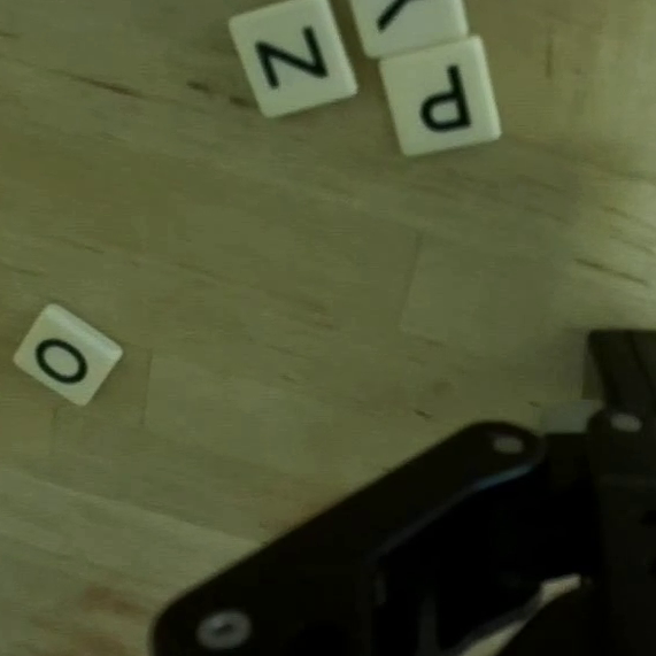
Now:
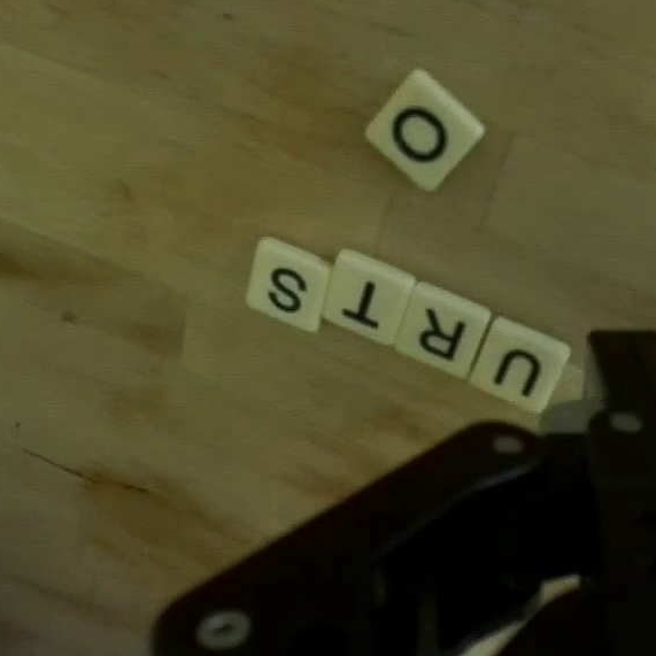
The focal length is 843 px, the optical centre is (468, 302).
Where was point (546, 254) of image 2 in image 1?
[203, 450]
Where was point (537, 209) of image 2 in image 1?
[186, 414]
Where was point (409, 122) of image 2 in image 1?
[50, 351]
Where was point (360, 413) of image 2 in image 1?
[70, 595]
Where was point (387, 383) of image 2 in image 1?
[89, 567]
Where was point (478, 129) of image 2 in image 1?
[115, 352]
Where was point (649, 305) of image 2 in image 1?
[302, 487]
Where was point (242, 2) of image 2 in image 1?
out of view
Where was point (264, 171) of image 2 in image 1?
out of view
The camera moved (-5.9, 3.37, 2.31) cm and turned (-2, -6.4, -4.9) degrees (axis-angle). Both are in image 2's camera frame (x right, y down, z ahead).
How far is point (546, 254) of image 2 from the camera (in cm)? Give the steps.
Same point in image 1: (203, 450)
Lens distortion: small
With the camera's turn undone = (203, 450) rotated by (2, 6.4, 4.9) degrees = (294, 398)
Shift in x = 294 - 546 = -252 px
Pixels from centre = 294 - 468 = -174 px
Depth = (focal length × move right - pixels from centre × move ahead) / shift = (843 × (-5.9) - (-174) × 2.31) / (-252) = (-4973.7 - (-401.94)) / (-252) = -4571.76 / (-252) = 18.1 cm
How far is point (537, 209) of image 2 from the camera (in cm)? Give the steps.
Same point in image 1: (186, 414)
Lens distortion: small
With the camera's turn undone = (186, 414) rotated by (2, 6.4, 4.9) degrees = (281, 362)
Shift in x = 281 - 537 = -256 px
Pixels from centre = 281 - 468 = -187 px
Depth = (focal length × move right - pixels from centre × move ahead) / shift = (843 × (-5.9) - (-187) × 2.31) / (-256) = (-4973.7 - (-431.97)) / (-256) = -4541.73 / (-256) = 17.7 cm
